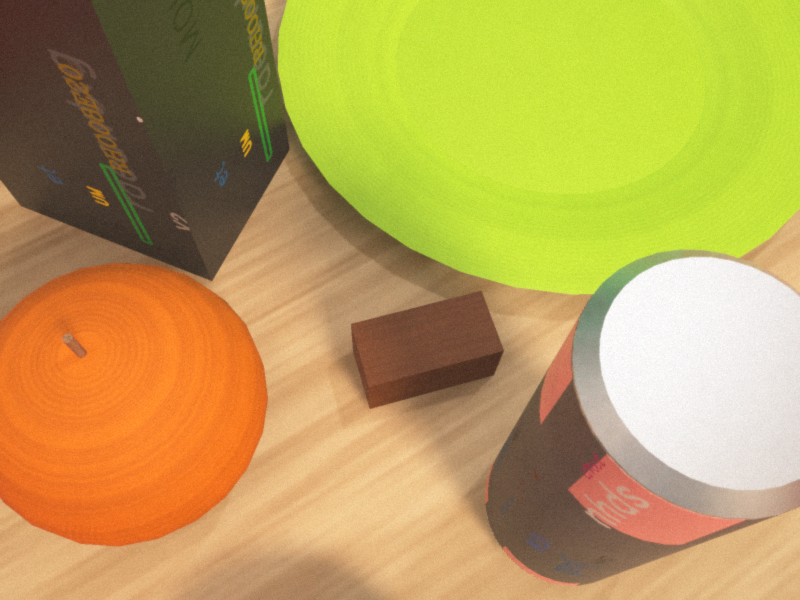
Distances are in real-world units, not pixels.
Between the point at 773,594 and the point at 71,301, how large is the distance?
0.775 feet

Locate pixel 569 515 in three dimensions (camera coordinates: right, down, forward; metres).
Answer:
(0.038, 0.049, 0.171)

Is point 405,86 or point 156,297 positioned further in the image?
point 405,86

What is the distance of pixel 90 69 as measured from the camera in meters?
0.192

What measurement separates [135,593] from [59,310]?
10.0cm

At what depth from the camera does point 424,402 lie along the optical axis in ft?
0.892

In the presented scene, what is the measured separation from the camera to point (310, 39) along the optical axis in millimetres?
328

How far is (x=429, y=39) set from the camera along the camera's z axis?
34.2 centimetres

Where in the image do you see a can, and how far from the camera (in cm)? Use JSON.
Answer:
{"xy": [655, 421], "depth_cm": 13.2}

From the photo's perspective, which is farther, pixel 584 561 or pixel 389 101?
pixel 389 101

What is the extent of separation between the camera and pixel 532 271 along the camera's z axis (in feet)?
0.918

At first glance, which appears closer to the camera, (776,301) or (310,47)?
(776,301)

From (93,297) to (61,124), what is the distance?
5.9cm

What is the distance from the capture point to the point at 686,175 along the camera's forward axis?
1.016 ft

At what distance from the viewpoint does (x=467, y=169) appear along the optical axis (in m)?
0.311

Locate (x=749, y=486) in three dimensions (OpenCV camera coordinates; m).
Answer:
(0.059, 0.032, 0.127)

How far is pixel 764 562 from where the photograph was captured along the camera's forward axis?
0.824ft
